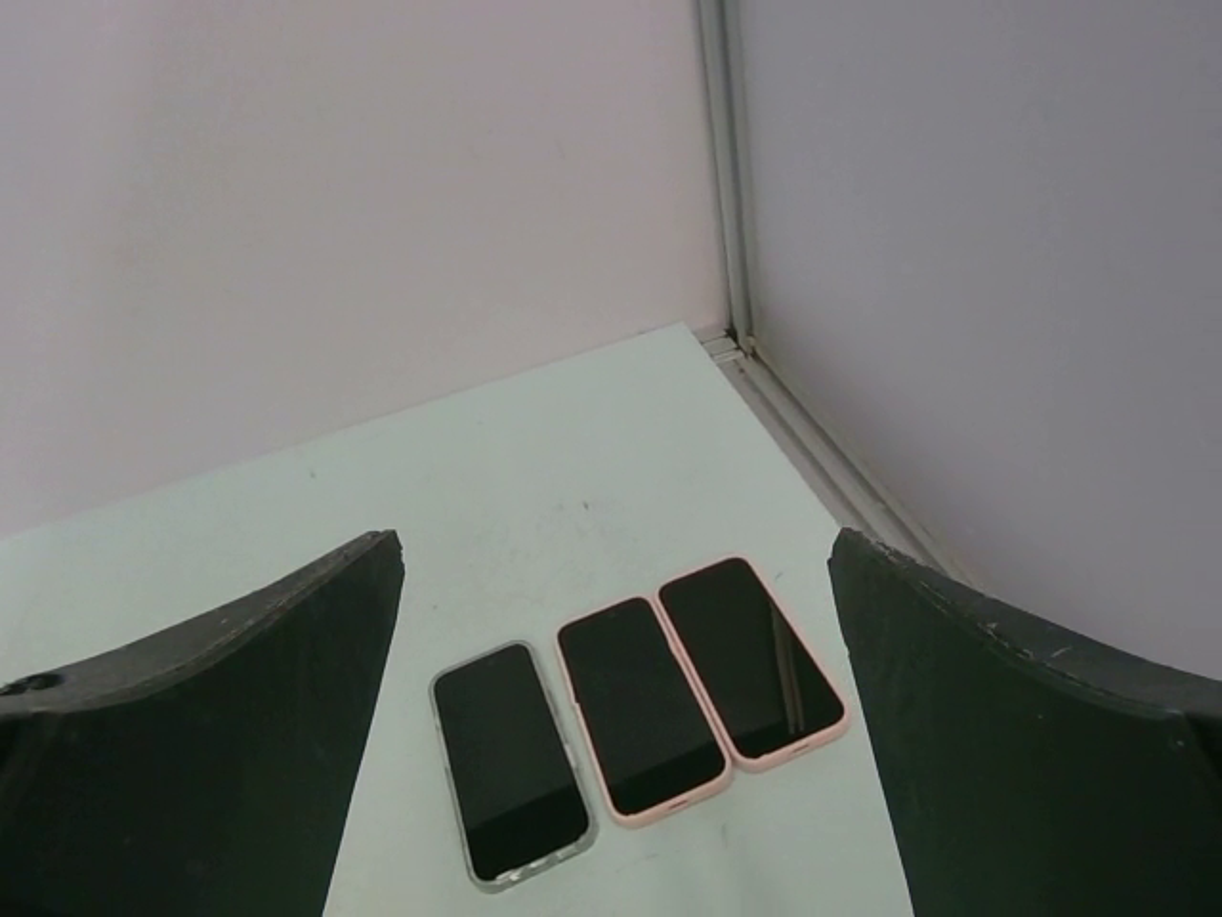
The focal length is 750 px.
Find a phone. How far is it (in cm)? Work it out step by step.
Position in the image: (659, 755)
Edge pixels: (585, 733), (691, 686)
Span in the image = sqrt((691 - 585)^2 + (733 - 686)^2) = 116 px
Actual span ≈ 7.2 cm
Depth = focal length * actual span / span in the image = 750 * 7.2 / 116 = 46.6 cm
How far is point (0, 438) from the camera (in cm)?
68.0
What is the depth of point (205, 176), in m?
0.601
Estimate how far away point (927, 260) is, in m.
0.485
